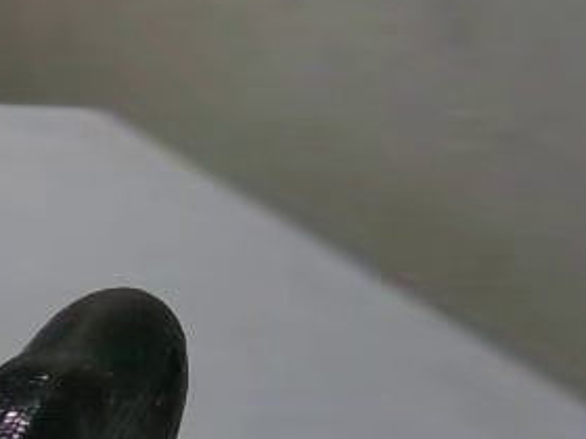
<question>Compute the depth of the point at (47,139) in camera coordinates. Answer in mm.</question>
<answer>803 mm.</answer>
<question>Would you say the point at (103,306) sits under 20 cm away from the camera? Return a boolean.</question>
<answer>True</answer>
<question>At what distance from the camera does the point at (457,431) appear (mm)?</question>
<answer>323 mm.</answer>
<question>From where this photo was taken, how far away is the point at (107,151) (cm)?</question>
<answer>78.5 cm.</answer>
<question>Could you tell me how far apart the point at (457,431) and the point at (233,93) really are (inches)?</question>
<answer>21.9 in.</answer>
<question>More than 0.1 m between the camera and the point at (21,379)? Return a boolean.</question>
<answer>False</answer>
